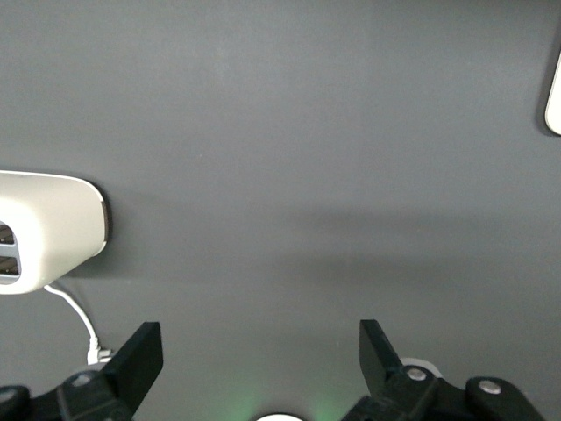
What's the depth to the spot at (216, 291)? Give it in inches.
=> approximately 23.6 inches
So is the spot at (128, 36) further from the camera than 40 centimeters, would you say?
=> yes
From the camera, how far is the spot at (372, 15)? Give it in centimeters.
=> approximately 47.2 centimeters
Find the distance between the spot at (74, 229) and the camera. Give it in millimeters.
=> approximately 480 millimeters
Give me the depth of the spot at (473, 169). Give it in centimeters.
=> approximately 52.3 centimeters
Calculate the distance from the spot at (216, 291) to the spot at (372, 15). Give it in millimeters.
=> approximately 498 millimeters
